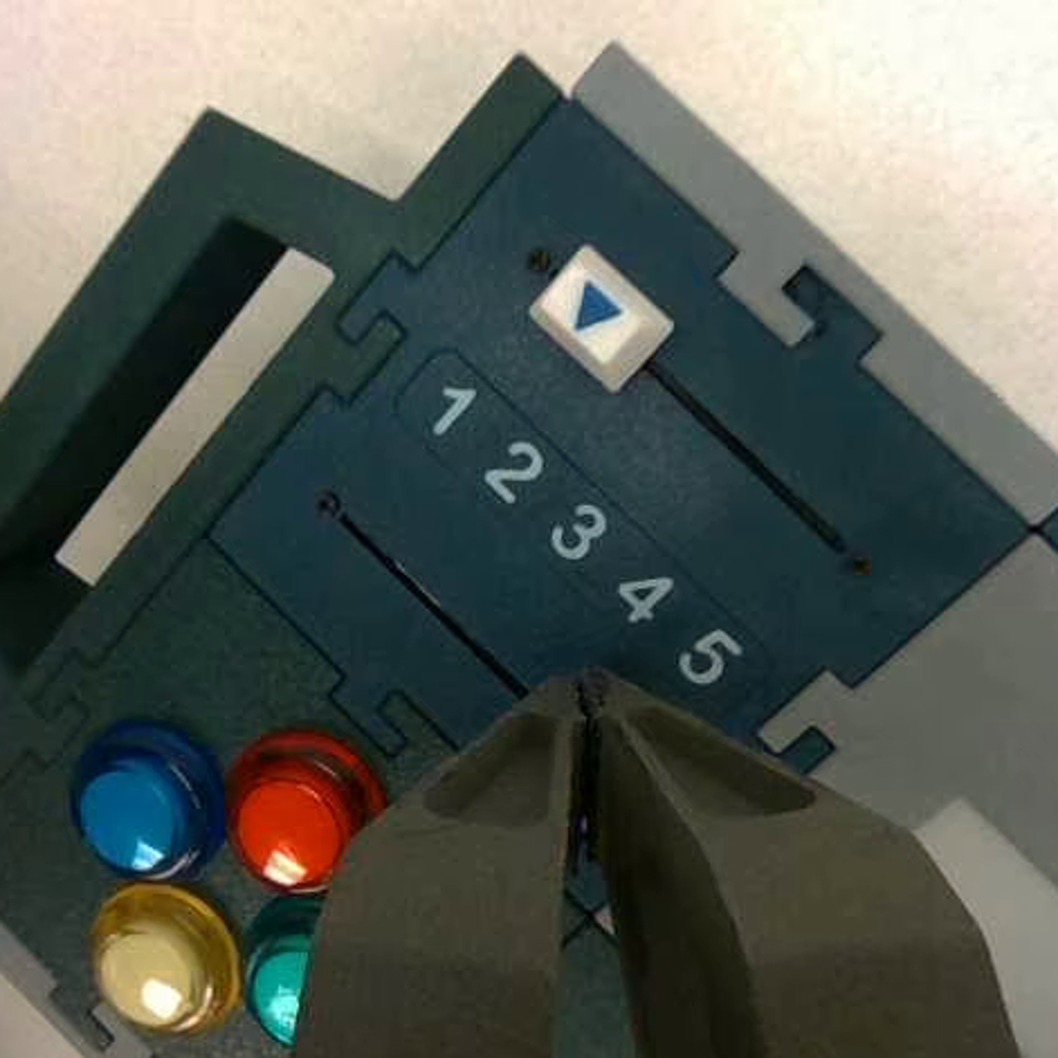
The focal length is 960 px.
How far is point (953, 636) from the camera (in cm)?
15.1
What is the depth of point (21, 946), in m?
0.20
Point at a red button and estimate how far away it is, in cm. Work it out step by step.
Location: (302, 785)
Edges: (248, 867), (340, 742)
Size in pixels = √((340 - 248)² + (867 - 742)²) = 155 px
Actual size ≈ 2.8 cm
Depth = focal length · actual size / size in pixels = 960 · 2.8 / 155 = 17.3 cm
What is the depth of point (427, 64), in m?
0.24
